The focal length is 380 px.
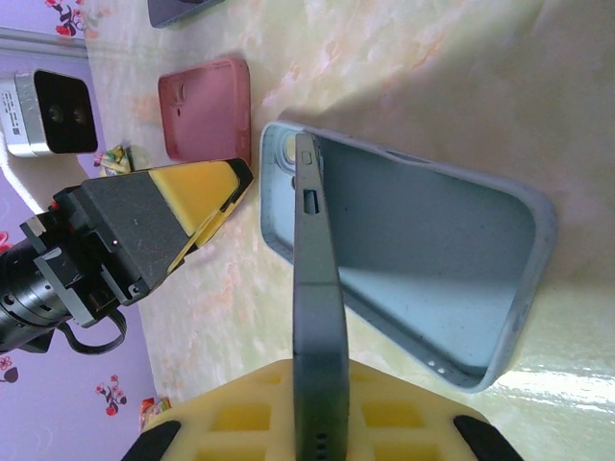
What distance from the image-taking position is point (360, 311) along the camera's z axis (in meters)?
0.173

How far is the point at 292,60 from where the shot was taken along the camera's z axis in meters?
0.193

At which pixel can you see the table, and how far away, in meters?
(461, 86), 0.123 meters

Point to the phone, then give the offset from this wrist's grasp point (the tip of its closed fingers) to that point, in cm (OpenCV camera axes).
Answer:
(315, 288), offset (-0.1, -2.6, -2.8)

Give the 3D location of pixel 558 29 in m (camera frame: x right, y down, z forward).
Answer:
(0.066, -0.054, 0.099)

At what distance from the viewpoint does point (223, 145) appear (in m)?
0.269

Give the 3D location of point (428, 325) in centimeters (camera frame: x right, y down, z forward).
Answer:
(4.6, 3.7, 14.7)

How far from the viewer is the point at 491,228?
120 millimetres

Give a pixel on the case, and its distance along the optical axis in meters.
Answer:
(432, 259), 0.140 meters

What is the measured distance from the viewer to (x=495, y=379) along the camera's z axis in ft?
0.417

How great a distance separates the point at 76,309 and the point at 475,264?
0.182 metres

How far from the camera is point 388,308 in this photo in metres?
0.162

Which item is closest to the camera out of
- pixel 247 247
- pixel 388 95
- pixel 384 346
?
pixel 388 95

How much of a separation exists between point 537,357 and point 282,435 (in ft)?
0.309

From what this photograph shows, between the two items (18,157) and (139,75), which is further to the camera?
(139,75)

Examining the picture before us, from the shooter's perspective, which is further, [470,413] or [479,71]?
[479,71]

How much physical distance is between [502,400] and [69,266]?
0.629 ft

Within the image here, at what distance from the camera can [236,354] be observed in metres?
0.313

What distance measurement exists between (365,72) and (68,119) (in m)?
0.160

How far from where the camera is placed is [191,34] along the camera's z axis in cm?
29.0
